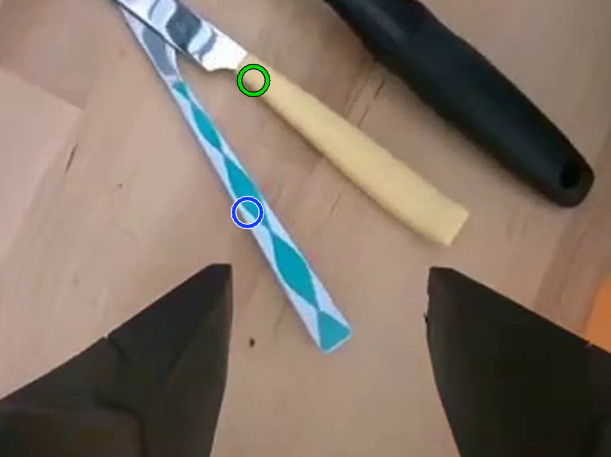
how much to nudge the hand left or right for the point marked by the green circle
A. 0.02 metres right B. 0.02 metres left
B
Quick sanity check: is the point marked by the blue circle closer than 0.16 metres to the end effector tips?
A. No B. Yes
B
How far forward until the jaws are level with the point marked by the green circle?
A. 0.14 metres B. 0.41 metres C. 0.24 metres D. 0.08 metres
A
